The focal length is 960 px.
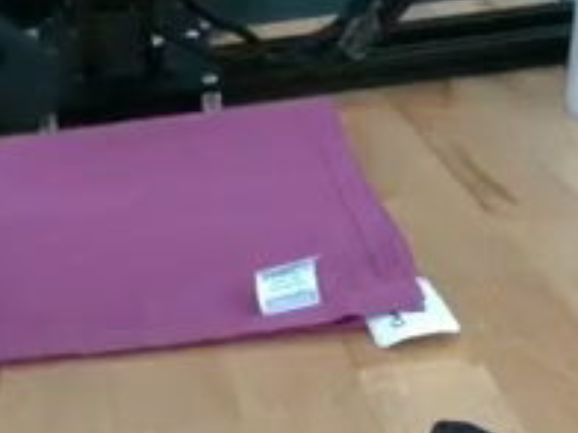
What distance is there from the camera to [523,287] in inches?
16.93

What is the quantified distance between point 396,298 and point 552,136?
0.688 feet

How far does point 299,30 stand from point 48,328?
1.129ft

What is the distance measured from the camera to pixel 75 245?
0.461m

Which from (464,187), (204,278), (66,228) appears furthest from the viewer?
(464,187)

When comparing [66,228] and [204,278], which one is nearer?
[204,278]

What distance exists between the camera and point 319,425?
0.345 meters

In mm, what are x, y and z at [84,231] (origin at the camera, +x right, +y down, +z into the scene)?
(-104, 7, 474)

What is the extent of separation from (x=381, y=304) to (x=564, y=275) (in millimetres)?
85

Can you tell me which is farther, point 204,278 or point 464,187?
point 464,187

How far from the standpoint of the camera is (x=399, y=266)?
17.01 inches

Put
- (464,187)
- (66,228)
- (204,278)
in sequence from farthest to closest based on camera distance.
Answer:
1. (464,187)
2. (66,228)
3. (204,278)

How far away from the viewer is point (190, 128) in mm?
584

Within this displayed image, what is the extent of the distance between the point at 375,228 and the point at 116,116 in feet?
0.730

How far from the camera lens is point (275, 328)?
0.395m

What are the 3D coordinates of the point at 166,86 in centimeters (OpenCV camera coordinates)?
(-8.0, -8.3, 62.0)

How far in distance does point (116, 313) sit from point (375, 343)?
0.358 ft

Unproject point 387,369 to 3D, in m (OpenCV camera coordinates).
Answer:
(0.036, 0.059, 0.377)

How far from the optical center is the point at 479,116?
0.606 meters

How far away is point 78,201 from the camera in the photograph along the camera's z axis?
50.5 cm

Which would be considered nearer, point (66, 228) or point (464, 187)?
point (66, 228)

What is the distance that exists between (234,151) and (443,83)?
171 millimetres

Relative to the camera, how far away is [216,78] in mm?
628
